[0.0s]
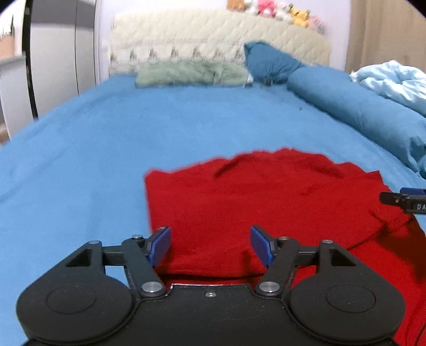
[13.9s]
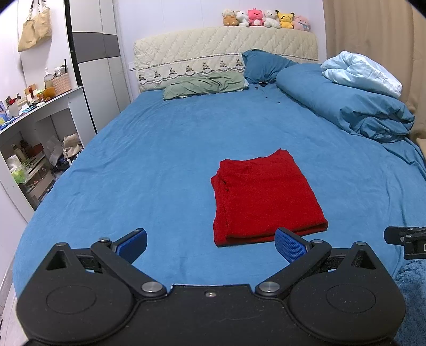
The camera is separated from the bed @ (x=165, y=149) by 68.0 centimetres.
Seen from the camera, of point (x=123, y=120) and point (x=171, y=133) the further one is point (x=123, y=120).
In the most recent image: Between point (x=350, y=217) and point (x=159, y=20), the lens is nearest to point (x=350, y=217).
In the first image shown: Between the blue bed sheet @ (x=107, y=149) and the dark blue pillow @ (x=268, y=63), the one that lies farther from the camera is the dark blue pillow.
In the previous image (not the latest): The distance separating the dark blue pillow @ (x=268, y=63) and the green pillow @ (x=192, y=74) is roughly 56.0 centimetres.
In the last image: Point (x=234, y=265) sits 31.1 centimetres from the camera.
